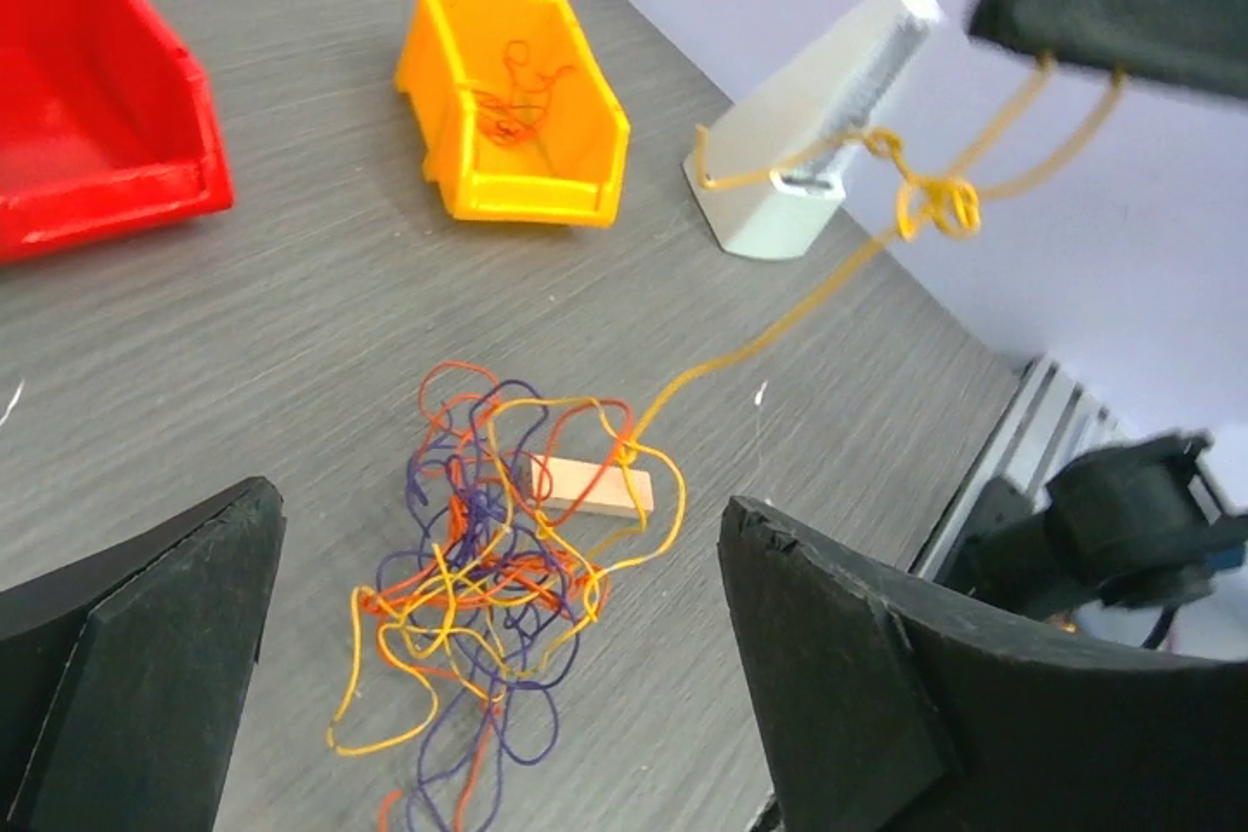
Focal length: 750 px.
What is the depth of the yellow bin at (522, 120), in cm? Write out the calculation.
Real size ≈ 14.3 cm
Edges: (415, 113), (623, 113)
Size in pixels = 623 − 415 = 208 px
Distance from the camera = focal length × real size / size in pixels = 750 × 14.3 / 208 = 51.6 cm
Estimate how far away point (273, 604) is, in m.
0.34
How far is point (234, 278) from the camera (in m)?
0.41
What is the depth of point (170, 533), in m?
0.12
